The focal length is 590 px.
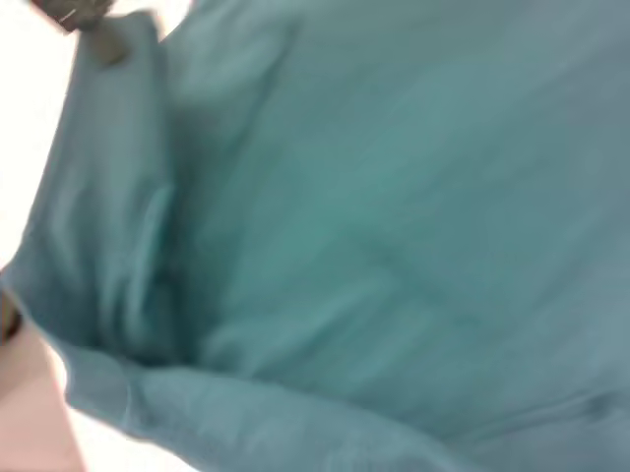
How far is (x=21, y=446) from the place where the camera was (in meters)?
0.688

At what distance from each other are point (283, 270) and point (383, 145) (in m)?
0.094

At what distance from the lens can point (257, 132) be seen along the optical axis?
14.90 inches

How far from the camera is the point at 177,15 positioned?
465 mm

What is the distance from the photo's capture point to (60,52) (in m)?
0.500

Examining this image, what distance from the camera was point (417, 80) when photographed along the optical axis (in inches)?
14.00

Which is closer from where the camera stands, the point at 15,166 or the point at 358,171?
the point at 358,171

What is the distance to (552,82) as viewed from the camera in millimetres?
330

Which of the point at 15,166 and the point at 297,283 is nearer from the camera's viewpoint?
the point at 297,283

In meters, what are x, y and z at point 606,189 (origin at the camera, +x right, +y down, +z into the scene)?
(0.144, -0.024, 0.304)

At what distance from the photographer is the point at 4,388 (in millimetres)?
690

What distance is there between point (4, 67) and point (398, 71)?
36.2cm

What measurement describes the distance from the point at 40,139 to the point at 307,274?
0.270 meters

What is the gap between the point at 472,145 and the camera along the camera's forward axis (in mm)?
332

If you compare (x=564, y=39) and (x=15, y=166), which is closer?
(x=564, y=39)

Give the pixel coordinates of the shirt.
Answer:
[394, 217]

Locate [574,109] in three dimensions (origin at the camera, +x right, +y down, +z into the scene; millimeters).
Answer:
(135, -69, 322)

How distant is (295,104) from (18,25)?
31.6cm
